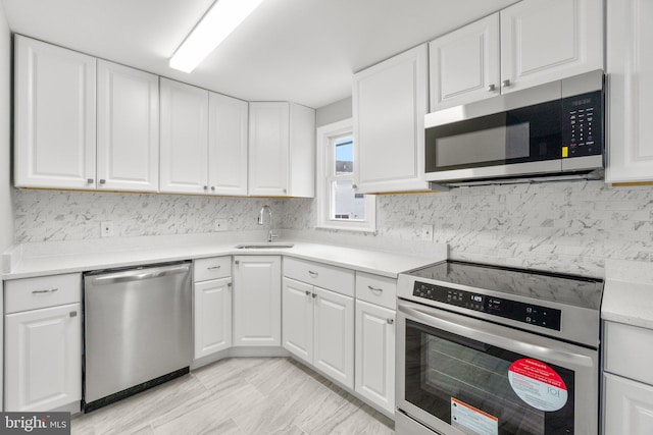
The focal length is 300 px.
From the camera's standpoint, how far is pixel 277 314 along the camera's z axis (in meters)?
2.45

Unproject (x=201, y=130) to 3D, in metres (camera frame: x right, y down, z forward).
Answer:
(-1.07, -0.75, 2.57)

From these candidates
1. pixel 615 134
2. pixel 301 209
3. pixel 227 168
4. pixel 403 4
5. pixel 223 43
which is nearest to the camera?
pixel 615 134

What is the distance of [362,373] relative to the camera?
1844 millimetres

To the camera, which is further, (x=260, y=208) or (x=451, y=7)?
(x=260, y=208)

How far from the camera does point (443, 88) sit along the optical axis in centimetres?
175

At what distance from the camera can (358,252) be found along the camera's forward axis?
2404mm

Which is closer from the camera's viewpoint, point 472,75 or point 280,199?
point 472,75

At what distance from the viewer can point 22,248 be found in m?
2.03

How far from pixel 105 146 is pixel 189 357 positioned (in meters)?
1.63

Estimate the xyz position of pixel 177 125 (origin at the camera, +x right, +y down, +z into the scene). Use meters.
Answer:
(-1.22, -0.75, 2.43)

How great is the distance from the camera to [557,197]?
5.39 feet

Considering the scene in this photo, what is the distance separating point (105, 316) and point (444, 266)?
6.95ft

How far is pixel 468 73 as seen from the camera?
1642mm

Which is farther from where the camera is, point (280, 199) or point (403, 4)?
point (280, 199)

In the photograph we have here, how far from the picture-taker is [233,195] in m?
2.76

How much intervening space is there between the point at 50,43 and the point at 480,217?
2.95m

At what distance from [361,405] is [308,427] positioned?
0.38 metres

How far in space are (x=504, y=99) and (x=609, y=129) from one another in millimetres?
434

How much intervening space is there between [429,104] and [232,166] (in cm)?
178

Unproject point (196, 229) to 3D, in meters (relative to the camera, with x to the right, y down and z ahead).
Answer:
(-1.25, 0.12, 2.87)

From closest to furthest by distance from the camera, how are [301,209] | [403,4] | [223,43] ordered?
1. [403,4]
2. [223,43]
3. [301,209]

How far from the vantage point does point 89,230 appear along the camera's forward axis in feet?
7.57
